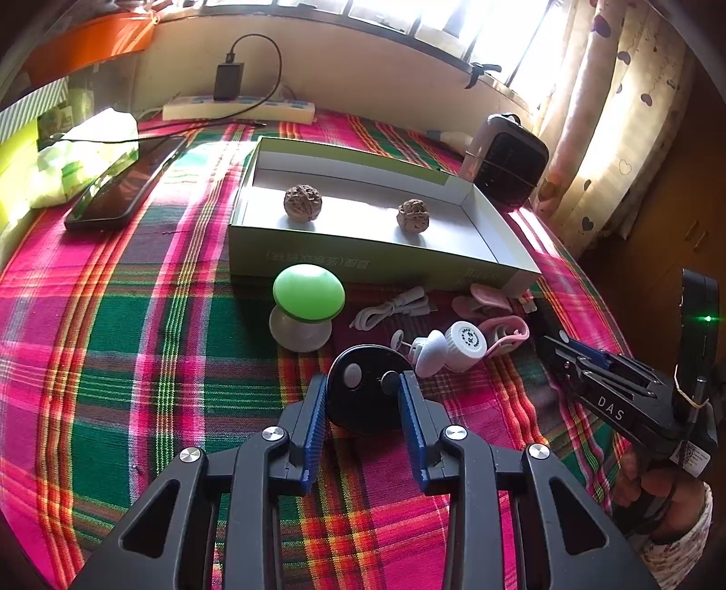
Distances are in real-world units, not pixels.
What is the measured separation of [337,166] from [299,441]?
0.249 meters

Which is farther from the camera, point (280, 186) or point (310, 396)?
point (280, 186)

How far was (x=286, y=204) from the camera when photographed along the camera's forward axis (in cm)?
18.4

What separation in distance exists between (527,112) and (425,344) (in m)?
0.757

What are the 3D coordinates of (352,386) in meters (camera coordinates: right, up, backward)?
(-0.004, -0.033, -0.115)

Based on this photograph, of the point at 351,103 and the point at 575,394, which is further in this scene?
the point at 351,103

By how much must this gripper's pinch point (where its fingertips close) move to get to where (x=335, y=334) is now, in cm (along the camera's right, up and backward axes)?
(-1.5, 2.1, -2.0)

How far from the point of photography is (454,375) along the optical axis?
0.519 ft

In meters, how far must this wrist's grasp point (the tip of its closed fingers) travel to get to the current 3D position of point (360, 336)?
0.031

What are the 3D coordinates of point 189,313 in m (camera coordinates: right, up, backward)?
(-0.093, -0.003, -0.129)

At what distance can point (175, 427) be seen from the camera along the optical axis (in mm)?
94

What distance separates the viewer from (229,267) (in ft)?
0.474

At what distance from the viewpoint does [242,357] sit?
12.6 centimetres

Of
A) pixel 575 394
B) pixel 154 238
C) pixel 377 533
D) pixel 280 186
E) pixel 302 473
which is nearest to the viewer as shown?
pixel 302 473

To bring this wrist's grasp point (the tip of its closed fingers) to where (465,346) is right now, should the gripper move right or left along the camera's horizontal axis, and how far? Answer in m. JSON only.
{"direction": "right", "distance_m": 0.058}

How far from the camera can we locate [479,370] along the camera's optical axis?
0.167m

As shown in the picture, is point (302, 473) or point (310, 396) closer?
point (302, 473)

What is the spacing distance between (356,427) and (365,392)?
1.6 cm

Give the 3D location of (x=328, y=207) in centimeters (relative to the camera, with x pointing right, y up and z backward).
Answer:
(-2.8, 8.4, -22.0)

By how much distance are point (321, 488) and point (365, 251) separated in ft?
0.399

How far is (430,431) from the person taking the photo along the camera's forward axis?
7.8cm

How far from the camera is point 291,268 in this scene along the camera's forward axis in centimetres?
12.8

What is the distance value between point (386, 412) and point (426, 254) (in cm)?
9.6

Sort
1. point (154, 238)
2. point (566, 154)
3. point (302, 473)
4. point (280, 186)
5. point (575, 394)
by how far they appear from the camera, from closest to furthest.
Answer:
point (302, 473) → point (575, 394) → point (154, 238) → point (280, 186) → point (566, 154)

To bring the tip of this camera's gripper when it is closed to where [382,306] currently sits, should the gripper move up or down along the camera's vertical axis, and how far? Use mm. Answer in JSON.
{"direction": "up", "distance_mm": 36}

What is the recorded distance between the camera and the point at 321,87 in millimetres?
417

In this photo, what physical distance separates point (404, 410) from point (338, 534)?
0.063m
